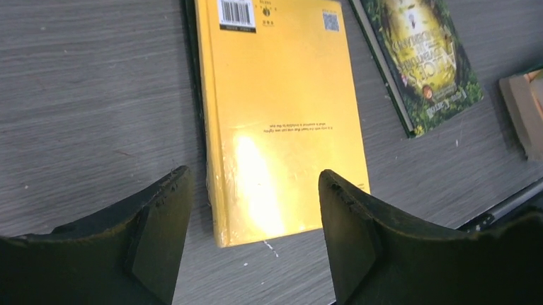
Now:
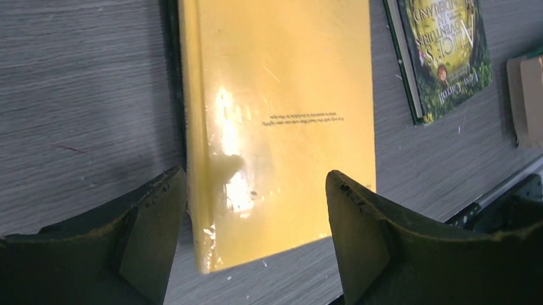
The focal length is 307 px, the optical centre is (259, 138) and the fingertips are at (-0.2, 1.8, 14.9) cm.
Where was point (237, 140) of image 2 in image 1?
[244, 143]
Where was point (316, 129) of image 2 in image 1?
[308, 135]
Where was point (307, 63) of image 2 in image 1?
[297, 85]
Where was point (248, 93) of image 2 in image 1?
[251, 108]
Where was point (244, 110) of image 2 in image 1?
[249, 121]
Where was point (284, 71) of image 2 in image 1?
[279, 92]
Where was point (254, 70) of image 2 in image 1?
[255, 91]
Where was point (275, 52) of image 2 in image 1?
[271, 78]
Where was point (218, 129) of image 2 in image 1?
[229, 135]
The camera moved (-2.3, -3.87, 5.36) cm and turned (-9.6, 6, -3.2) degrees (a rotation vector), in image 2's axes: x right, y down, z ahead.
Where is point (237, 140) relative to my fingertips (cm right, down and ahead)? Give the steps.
In image 1: (244, 143)
Lens distortion: small
Without the rotation = (244, 143) rotated by (9.6, -6, 3.2) degrees = (212, 89)
Disparity in y = 89 - 140 = -51 px
Pixels from centre = 89 - 138 = -49 px
Depth = (focal length * move down - pixels from centre * move ahead) / disparity = (307 * (-3.87) - (-49) * 5.36) / (-51) = (-1188.09 - (-262.64)) / (-51) = -925.45 / (-51) = 18.1 cm
Right of the camera = (x - centre x) * depth / focal length = (237 - 259) * 18.1 / 307 = -1.3 cm
Down from the camera = (y - centre y) * depth / focal length = (140 - 138) * 18.1 / 307 = 0.1 cm
From the fingertips = (right, down, depth) - fingertips = (-1.3, 0.1, 18.1) - (-0.2, 1.8, 14.9) = (-1.1, -1.7, 3.2) cm
Would the fingertips close on that exact spot? no
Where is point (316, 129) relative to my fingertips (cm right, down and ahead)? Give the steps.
In image 1: (308, 135)
Lens distortion: small
Without the rotation = (308, 135) rotated by (9.6, -6, 3.2) degrees = (277, 85)
Disparity in y = 85 - 129 = -44 px
Pixels from centre = 85 - 138 = -53 px
Depth = (focal length * move down - pixels from centre * move ahead) / disparity = (307 * (-3.87) - (-53) * 5.36) / (-44) = (-1188.09 - (-284.08)) / (-44) = -904.01 / (-44) = 20.5 cm
Right of the camera = (x - centre x) * depth / focal length = (316 - 259) * 20.5 / 307 = 3.8 cm
Down from the camera = (y - centre y) * depth / focal length = (129 - 138) * 20.5 / 307 = -0.6 cm
From the fingertips = (right, down, depth) - fingertips = (3.8, -0.6, 20.5) - (-0.2, 1.8, 14.9) = (4.0, -2.4, 5.6) cm
Would the fingertips close on that exact spot? no
